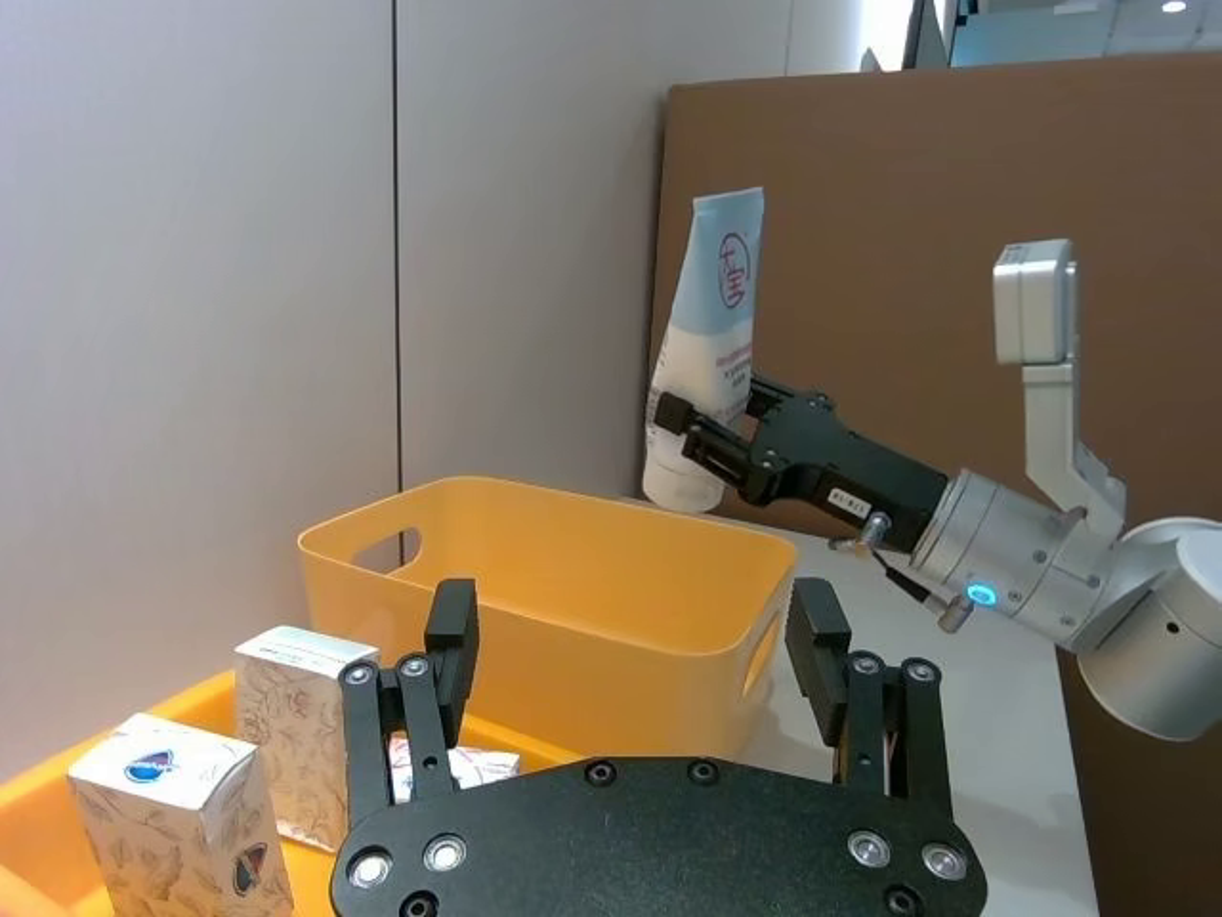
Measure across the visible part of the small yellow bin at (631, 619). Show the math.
Actual size ≈ 29.7 cm
Edge pixels: (304, 569), (770, 662)
Apparent size = sqrt((770 - 304)^2 + (662 - 569)^2) = 475 px
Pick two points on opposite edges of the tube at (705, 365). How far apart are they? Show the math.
Actual size ≈ 18.0 cm
Edge pixels: (671, 509), (747, 189)
Apparent size = sqrt((747 - 671)^2 + (509 - 189)^2) = 329 px
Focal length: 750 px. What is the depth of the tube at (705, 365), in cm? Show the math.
Depth = focal length * actual size / apparent size = 750 * 18.0 / 329 = 41.0 cm
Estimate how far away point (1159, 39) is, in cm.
333.8
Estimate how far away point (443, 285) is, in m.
0.61
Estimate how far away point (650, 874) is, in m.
0.12
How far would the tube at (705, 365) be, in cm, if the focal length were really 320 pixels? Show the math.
Depth = focal length * actual size / apparent size = 320 * 18.0 / 329 = 17.5 cm
